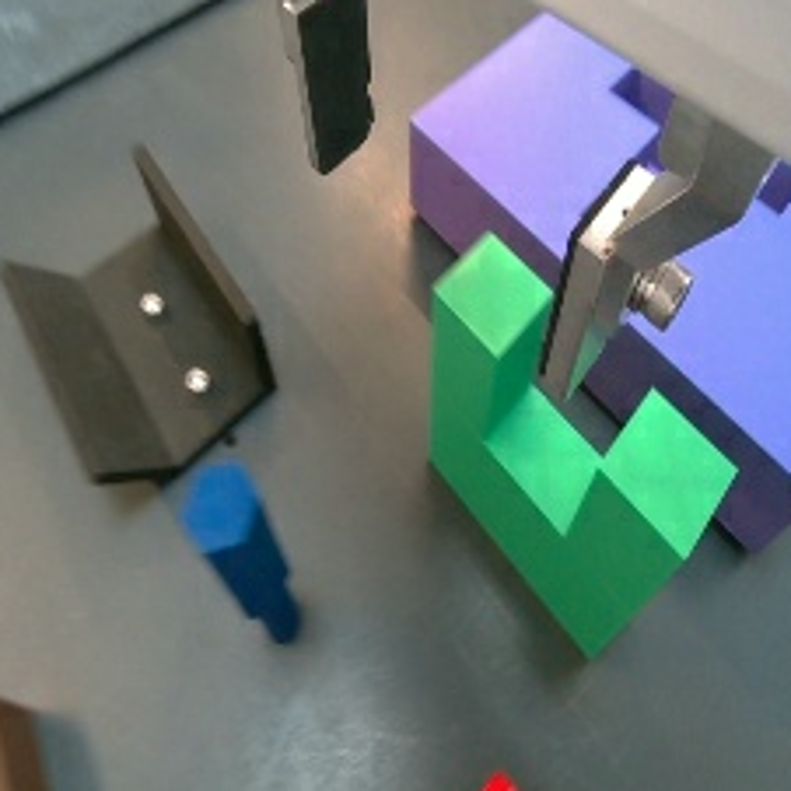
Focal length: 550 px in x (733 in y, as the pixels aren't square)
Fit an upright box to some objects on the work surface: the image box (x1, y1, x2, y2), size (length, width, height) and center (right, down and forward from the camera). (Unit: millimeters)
- blue hexagonal peg: [182, 462, 301, 644], [20, 20, 101], [-49, 46, 203] mm
- green U-shaped block: [430, 234, 735, 658], [98, 32, 100], [58, 18, 216] mm
- black angled bracket: [4, 147, 276, 483], [119, 85, 49], [-132, -33, 281] mm

